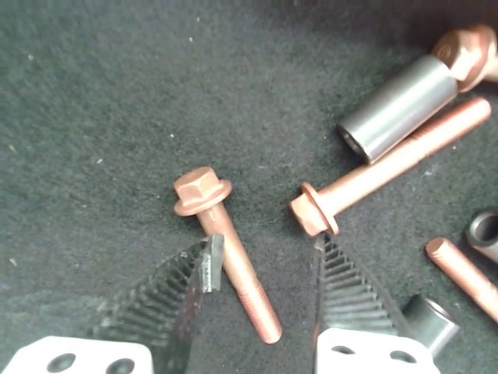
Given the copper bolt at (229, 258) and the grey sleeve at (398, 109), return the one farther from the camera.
the copper bolt
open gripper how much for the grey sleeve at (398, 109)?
17 mm
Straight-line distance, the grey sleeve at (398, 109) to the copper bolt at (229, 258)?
73 mm
